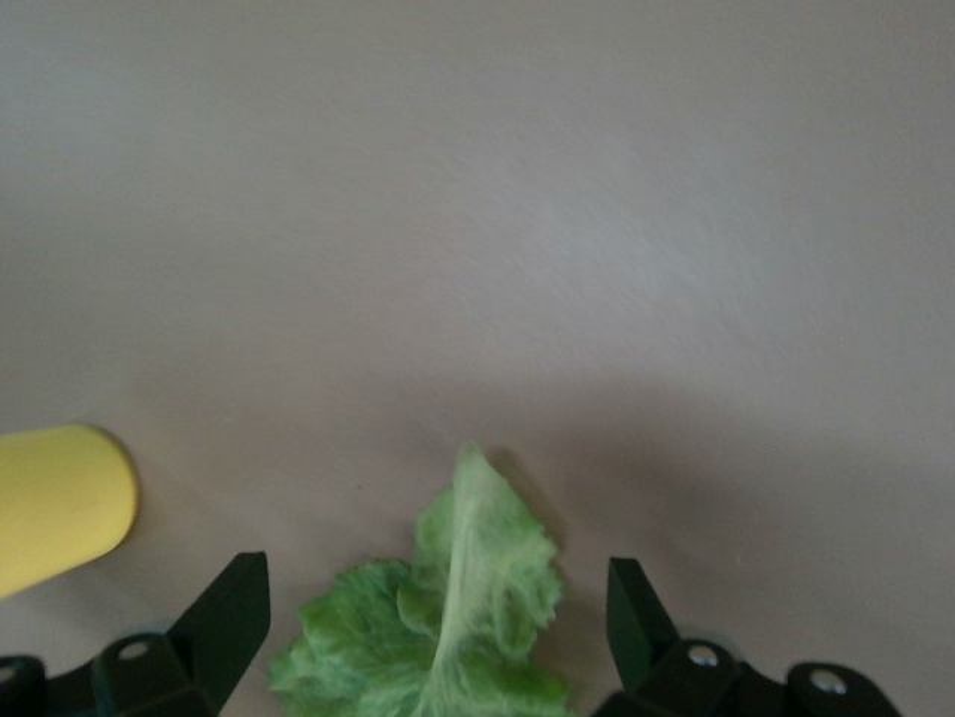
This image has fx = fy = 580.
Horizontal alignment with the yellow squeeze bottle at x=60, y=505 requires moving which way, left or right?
left

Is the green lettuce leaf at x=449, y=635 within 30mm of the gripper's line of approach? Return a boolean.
False

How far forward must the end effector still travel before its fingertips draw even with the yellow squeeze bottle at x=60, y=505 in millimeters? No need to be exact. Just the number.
69

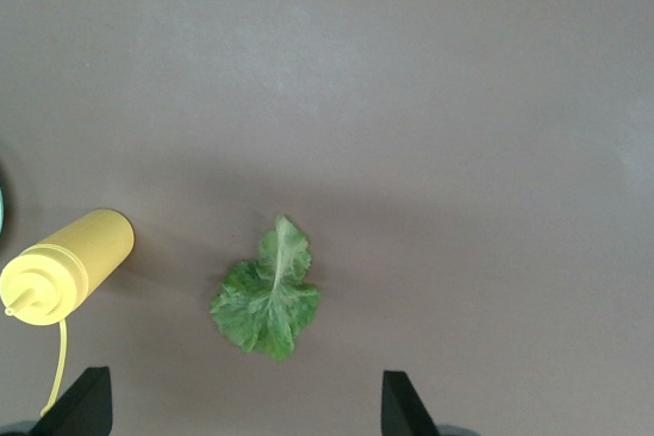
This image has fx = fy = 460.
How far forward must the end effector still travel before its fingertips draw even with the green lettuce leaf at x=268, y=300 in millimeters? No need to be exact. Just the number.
349

